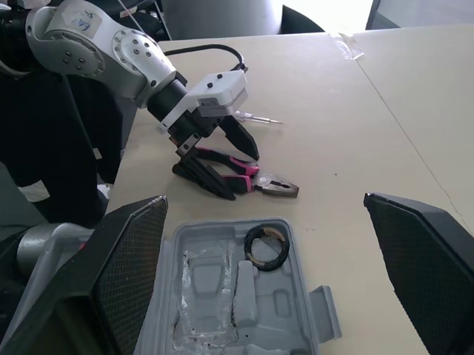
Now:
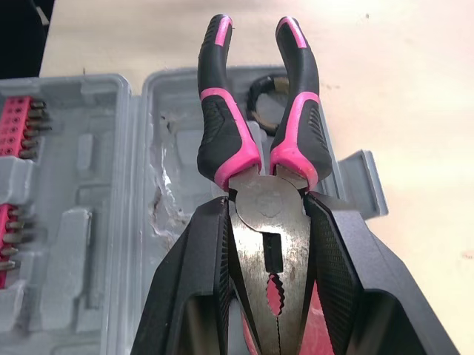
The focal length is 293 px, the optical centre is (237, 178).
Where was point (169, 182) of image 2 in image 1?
[186, 306]
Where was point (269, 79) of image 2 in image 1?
[260, 228]
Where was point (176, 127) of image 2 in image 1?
[194, 263]
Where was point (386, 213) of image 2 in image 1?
[340, 336]
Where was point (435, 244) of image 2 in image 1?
out of view
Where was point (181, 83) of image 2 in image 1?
[198, 231]
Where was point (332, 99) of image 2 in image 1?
[309, 239]
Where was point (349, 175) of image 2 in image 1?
[315, 304]
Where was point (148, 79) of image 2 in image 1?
[176, 230]
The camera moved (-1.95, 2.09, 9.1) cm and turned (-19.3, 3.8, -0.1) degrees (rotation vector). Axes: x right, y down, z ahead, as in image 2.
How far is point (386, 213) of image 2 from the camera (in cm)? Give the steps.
In image 1: (340, 336)
Lens distortion: small
Corrected for the turn = (340, 336) rotated by (19.3, -3.8, 0.1) degrees = (309, 223)
Shift in x = 309 - 386 = -77 px
Pixels from centre = 309 - 237 = 72 px
Depth = (focal length × move right - pixels from centre × move ahead) / shift = (293 × (-1.95) - 72 × 9.1) / (-77) = (-571.35 - 655.2) / (-77) = -1226.55 / (-77) = 15.9 cm
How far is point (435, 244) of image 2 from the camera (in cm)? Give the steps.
In image 1: out of view, so can't triangulate
Depth by eye ≈ 19.0 cm
